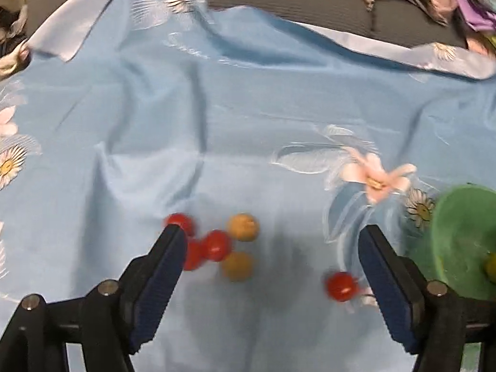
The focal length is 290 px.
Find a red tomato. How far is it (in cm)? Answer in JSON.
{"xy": [218, 245], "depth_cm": 24.3}
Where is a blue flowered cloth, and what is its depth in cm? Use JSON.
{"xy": [152, 105], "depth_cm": 37.4}
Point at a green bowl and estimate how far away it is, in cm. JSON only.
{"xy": [472, 221], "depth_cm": 28.9}
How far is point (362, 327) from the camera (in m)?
0.217
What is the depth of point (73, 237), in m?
0.202
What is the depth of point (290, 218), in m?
0.298
